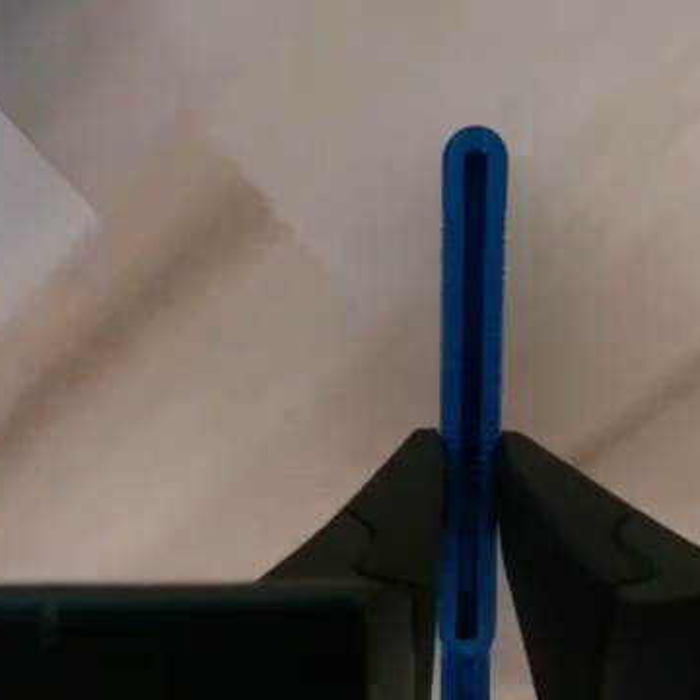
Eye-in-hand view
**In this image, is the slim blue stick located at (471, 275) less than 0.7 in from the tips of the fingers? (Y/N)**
N.

